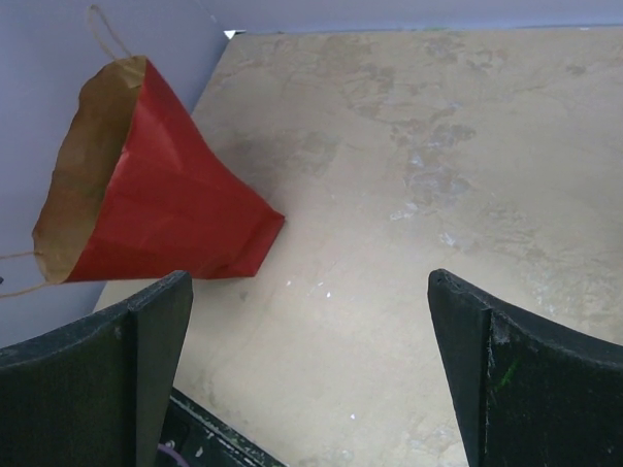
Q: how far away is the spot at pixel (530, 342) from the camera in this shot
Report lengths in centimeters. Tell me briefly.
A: It's 8.1cm away.
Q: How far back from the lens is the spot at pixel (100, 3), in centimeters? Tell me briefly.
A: Somewhere near 72.1cm.
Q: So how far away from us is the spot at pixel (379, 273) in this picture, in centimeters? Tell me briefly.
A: Its depth is about 56.4cm.
